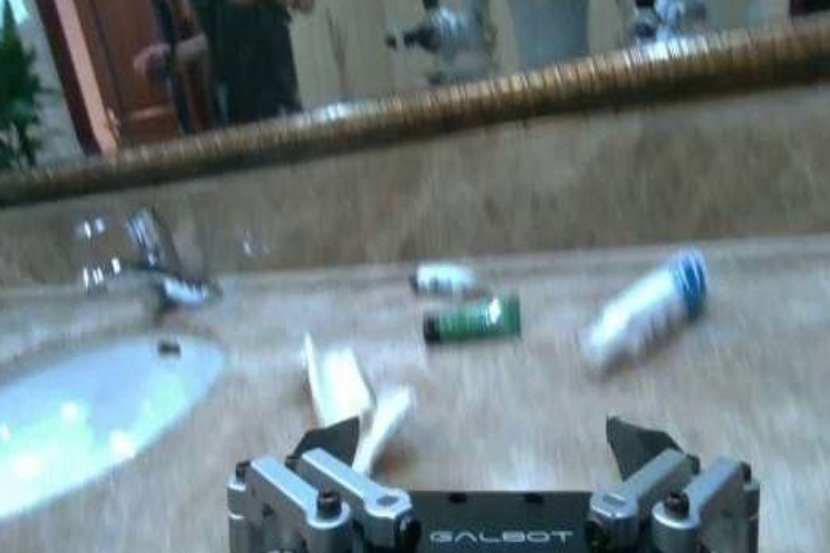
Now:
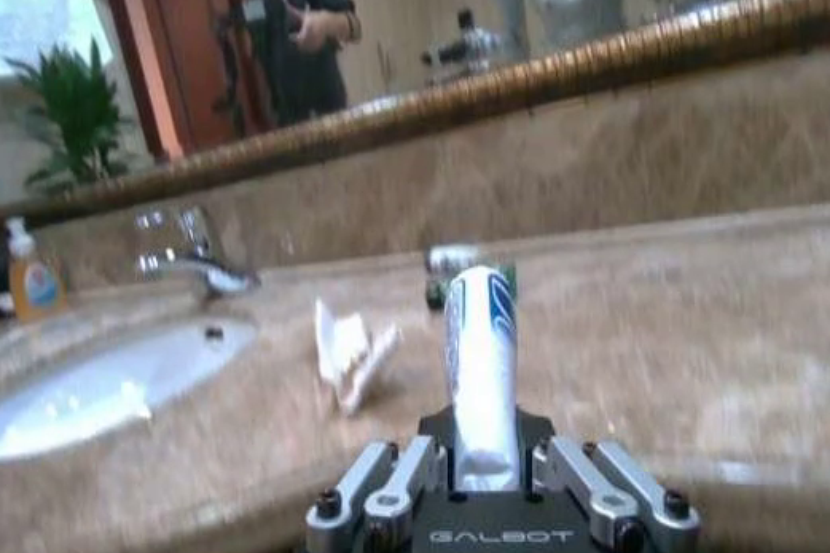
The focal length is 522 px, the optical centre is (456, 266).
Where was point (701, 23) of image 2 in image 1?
[711, 49]
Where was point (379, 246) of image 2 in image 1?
[356, 255]
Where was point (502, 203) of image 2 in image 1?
[492, 218]
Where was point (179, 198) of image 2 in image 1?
[121, 193]
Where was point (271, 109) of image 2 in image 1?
[216, 82]
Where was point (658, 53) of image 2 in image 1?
[665, 77]
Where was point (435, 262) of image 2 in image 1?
[423, 281]
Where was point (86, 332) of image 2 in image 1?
[13, 347]
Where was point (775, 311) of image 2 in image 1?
[800, 368]
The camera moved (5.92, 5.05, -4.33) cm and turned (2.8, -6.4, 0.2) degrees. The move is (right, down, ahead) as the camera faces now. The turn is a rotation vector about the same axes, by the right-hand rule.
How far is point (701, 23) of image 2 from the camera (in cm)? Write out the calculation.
Same point in image 1: (711, 49)
Lens distortion: small, but non-square pixels can throw off triangulation
Depth ≈ 56.1 cm
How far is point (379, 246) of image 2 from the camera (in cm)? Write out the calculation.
Same point in image 1: (356, 255)
Lens distortion: small
With the camera's turn undone = (356, 255) rotated by (-2.8, 6.4, -0.2) degrees = (415, 281)
Disparity in x = 415 - 379 = 36 px
Pixels from centre = 415 - 456 = -41 px
Depth = (focal length * move right - pixels from centre * move ahead) / disparity = (522 * 5.92 - (-41) * (-4.33)) / 36 = (3090.24 - 177.53) / 36 = 2912.71 / 36 = 80.9 cm
